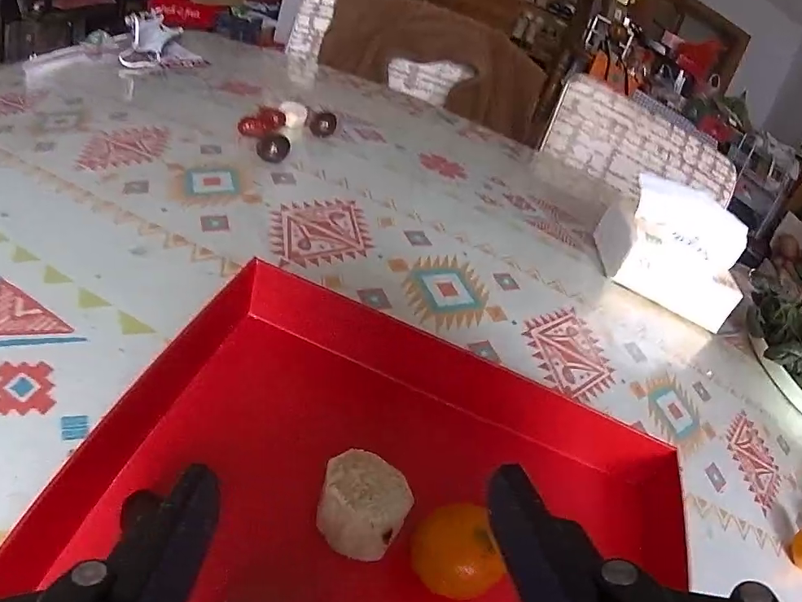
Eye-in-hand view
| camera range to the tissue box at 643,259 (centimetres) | 37.2 |
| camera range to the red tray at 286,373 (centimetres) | 22.8 |
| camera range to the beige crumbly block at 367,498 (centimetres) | 16.6 |
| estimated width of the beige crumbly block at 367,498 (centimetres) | 3.0 |
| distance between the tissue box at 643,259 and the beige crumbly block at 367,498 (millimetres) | 340 |
